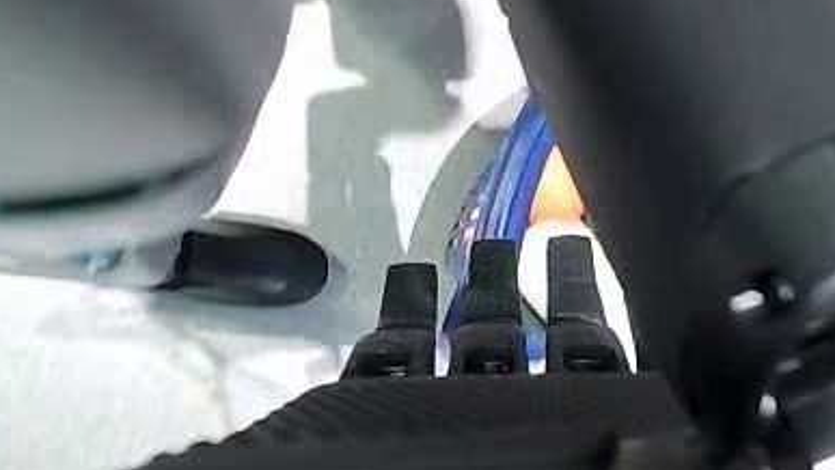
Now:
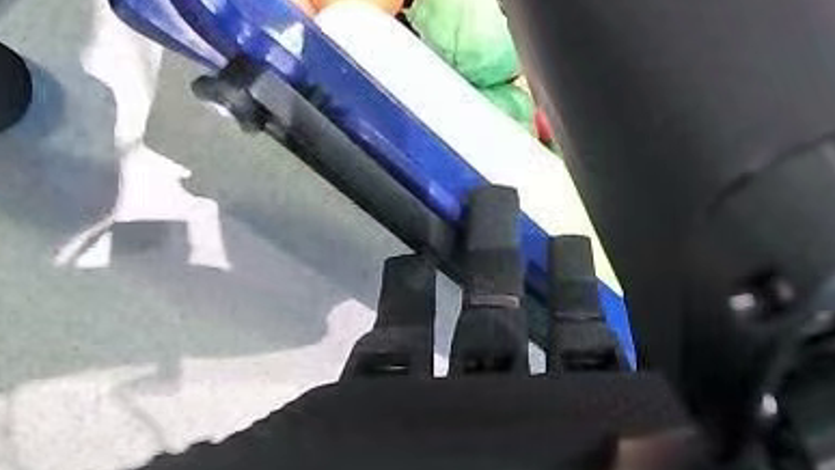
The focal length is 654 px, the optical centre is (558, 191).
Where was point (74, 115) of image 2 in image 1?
[350, 284]
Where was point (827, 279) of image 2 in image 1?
on the gripper
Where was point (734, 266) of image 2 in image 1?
on the gripper
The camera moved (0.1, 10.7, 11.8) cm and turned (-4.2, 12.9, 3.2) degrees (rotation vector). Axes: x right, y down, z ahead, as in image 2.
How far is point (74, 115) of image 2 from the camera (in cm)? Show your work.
Match in image 1: (350, 284)
Lens distortion: small
Corrected for the turn = (350, 284) rotated by (4.2, -12.9, -3.2) degrees = (180, 259)
Disparity in y = 259 - 115 = 144 px
Pixels from centre = 259 - 191 = 68 px
Depth = (focal length * move down - pixels from centre * move ahead) / disparity = (654 * 10.7 - 68 * 11.8) / 144 = (6997.8 - 802.4) / 144 = 6195.4 / 144 = 43.0 cm
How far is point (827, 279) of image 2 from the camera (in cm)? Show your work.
Match in image 1: it moves with the camera, so can't triangulate
Depth: about 5.1 cm
